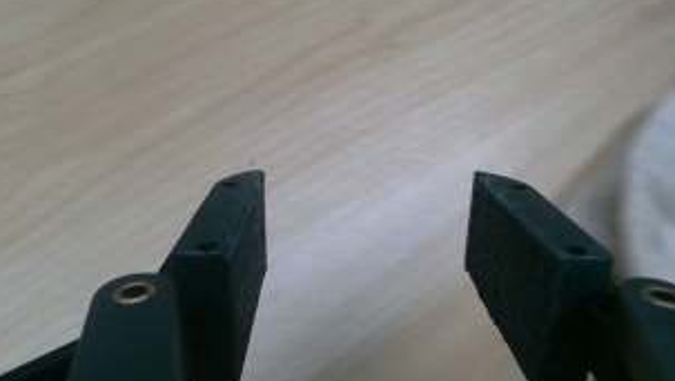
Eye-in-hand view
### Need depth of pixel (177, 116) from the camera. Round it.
Approximately 0.19 m.

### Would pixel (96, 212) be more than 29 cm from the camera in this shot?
No.

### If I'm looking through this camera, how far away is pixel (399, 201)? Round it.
Roughly 0.17 m.

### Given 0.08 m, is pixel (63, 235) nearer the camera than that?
No.

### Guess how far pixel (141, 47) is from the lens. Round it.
I'd estimate 0.21 m.

